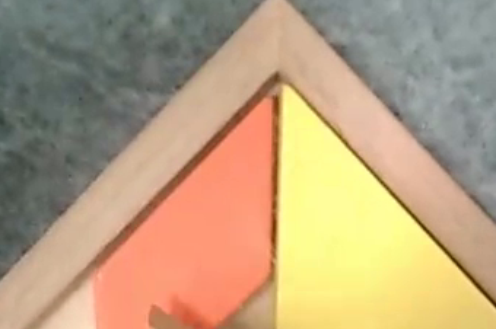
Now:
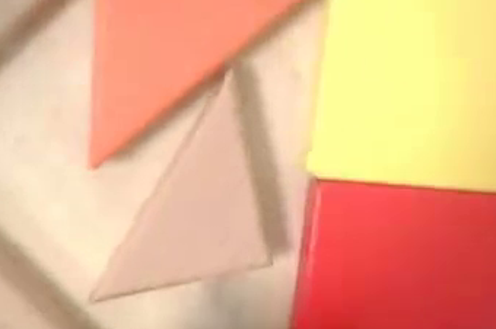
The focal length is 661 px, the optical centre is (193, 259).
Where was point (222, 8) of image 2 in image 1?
[185, 298]
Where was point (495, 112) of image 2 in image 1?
out of view
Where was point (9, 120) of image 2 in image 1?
out of view
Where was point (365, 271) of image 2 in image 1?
out of view
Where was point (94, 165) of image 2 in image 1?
out of view
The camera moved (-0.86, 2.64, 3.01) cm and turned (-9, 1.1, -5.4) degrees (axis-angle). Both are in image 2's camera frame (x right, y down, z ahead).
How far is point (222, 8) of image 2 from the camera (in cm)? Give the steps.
In image 1: (185, 298)
Lens distortion: small
Without the rotation = (185, 298) rotated by (9, -1.1, 5.4) degrees = (174, 193)
Parallax in y = 193 − 8 = 185 px
Pixels from centre = 193 − 259 = -66 px
Depth = (focal length × move down − pixels from centre × move ahead) / parallax = (661 × 2.64 − (-66) × 3.01) / 185 = (1745.04 − (-198.66)) / 185 = 1943.7 / 185 = 10.5 cm
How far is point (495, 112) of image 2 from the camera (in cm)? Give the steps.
In image 1: out of view, so can't triangulate
Estimated depth ≈ 11.0 cm
